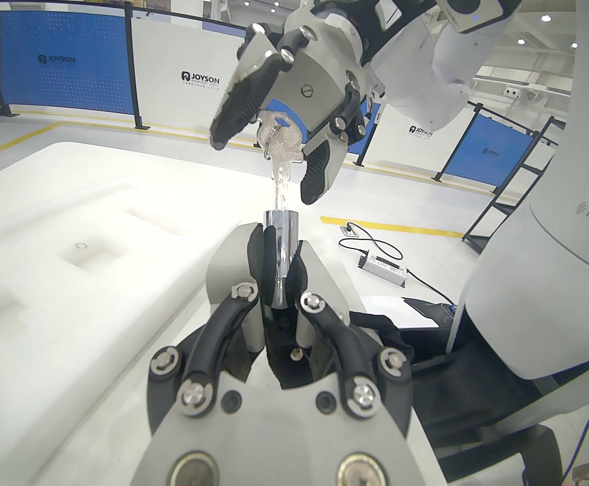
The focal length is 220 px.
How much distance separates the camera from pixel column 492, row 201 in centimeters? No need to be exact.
192 cm
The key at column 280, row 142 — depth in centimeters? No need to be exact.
13 cm
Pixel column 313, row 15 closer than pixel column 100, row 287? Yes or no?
yes
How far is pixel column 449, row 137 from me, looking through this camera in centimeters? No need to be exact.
300 cm
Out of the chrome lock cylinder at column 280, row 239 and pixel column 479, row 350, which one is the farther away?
pixel column 479, row 350
